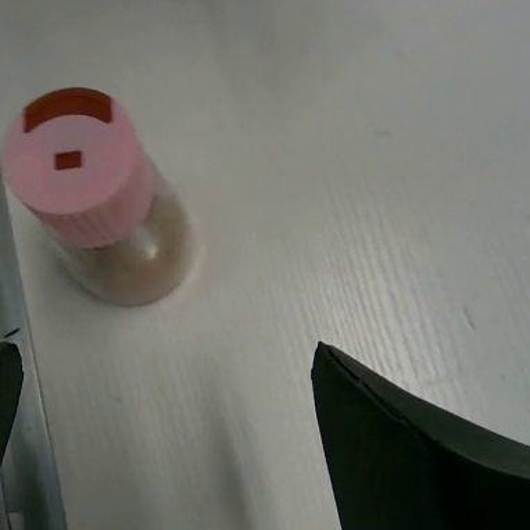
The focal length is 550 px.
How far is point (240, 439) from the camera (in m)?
0.254
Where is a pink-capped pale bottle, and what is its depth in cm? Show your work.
Position in the image: (79, 168)
Edge pixels: (49, 229), (153, 165)
Span in the image = √((153 − 49)² + (229 − 165)²) = 122 px
Physical span ≈ 4.3 cm
Distance = focal length × physical span ÷ span in the image = 550 × 4.3 ÷ 122 = 19.4 cm
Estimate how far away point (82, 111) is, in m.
0.183
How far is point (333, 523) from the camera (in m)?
0.242
